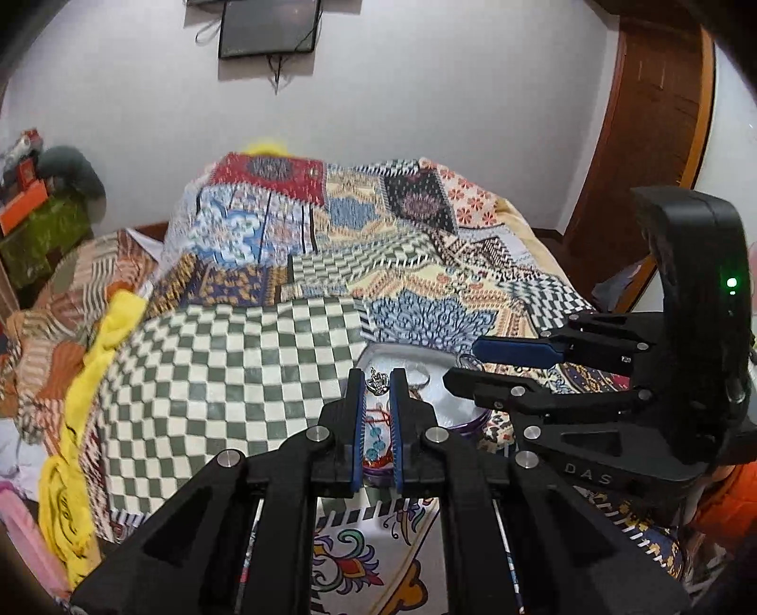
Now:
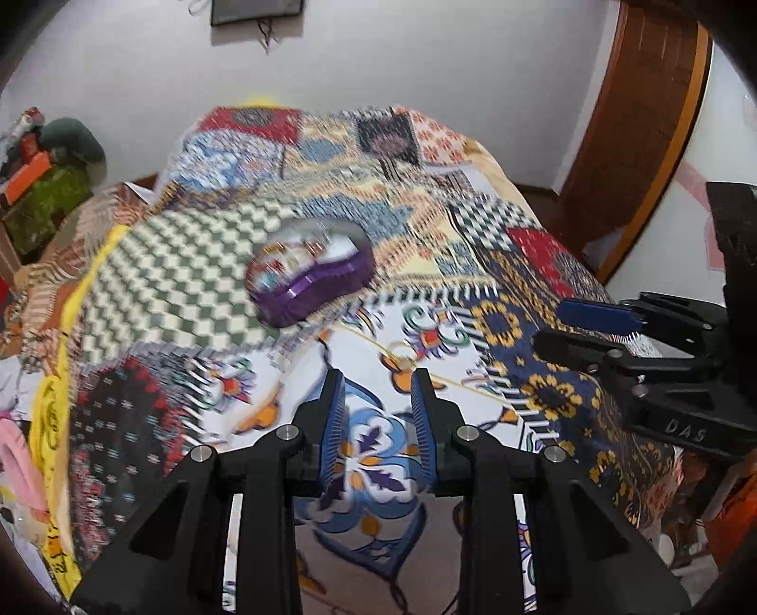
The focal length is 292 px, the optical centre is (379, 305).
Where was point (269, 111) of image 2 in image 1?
[288, 162]
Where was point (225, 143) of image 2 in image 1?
[245, 202]
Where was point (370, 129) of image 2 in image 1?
[398, 186]
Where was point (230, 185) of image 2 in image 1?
[257, 260]
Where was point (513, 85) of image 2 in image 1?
[521, 127]
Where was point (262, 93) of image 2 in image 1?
[271, 135]
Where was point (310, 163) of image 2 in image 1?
[341, 229]
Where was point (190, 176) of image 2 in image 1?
[208, 246]
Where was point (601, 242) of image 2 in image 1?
[610, 283]
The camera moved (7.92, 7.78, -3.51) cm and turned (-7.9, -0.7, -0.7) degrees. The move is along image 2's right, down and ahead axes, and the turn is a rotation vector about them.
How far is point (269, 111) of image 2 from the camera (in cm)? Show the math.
Same point in image 1: (288, 162)
Lens distortion: too large to triangulate
Depth by eye: about 57.8 cm
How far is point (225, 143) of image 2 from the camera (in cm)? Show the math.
Same point in image 1: (245, 202)
Lens distortion: too large to triangulate
Depth by eye: about 44.5 cm
